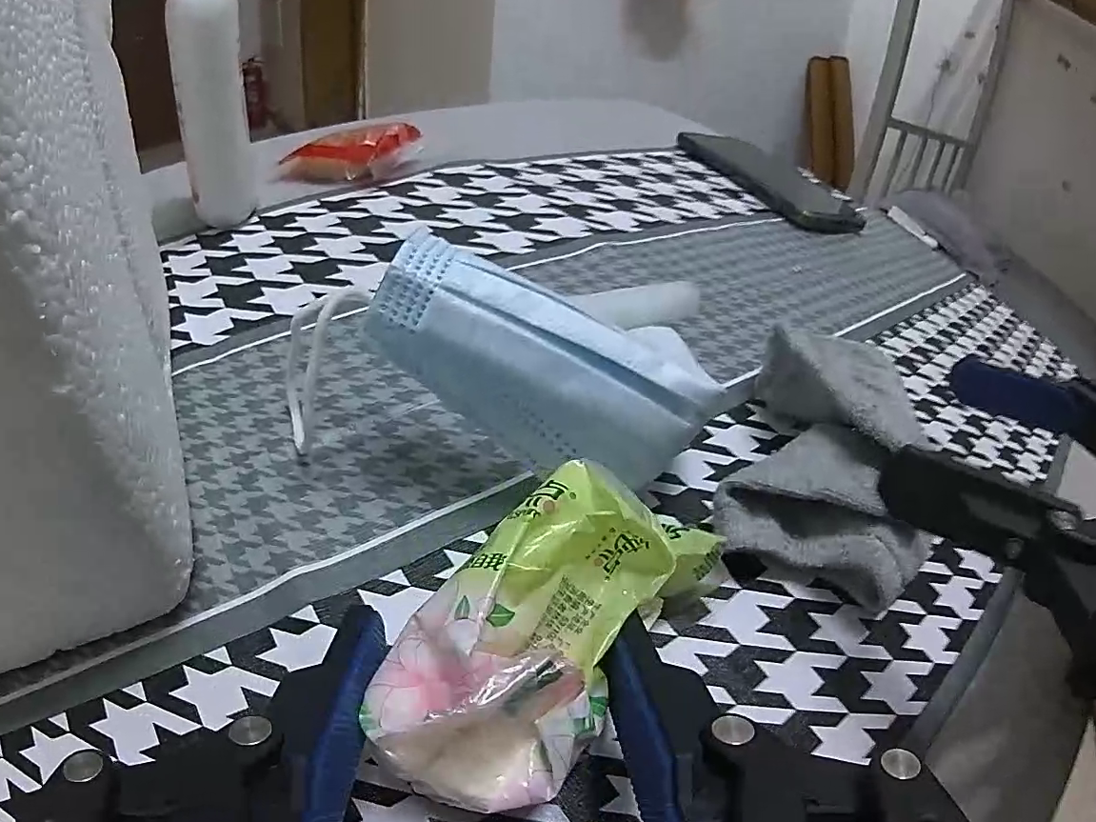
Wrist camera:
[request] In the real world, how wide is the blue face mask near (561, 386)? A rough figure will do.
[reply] 41 mm
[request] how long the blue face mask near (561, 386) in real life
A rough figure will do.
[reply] 86 mm
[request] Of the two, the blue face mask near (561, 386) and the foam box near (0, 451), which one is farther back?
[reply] the blue face mask
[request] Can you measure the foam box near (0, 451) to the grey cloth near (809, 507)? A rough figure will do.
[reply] 188 mm
